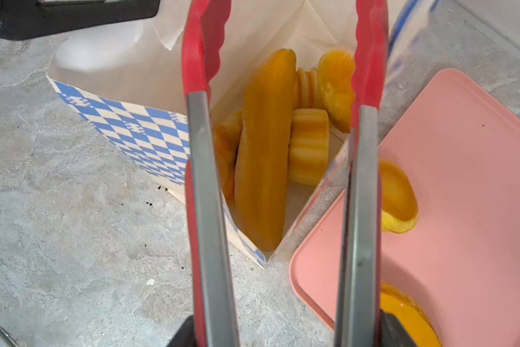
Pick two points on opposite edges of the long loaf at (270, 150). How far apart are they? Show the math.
Real size ≈ 5.1 cm
Opposite edges: (238, 147), (288, 152)
Size in pixels = √((288 - 238)² + (152 - 147)²) = 50 px
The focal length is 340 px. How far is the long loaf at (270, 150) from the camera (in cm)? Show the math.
Depth = focal length × real size / size in pixels = 340 × 5.1 / 50 = 34.7 cm
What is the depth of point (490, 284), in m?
0.429
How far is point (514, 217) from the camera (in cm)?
45.8
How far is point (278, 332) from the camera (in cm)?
39.4
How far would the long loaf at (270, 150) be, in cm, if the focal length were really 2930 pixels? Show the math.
Depth = focal length × real size / size in pixels = 2930 × 5.1 / 50 = 298.9 cm
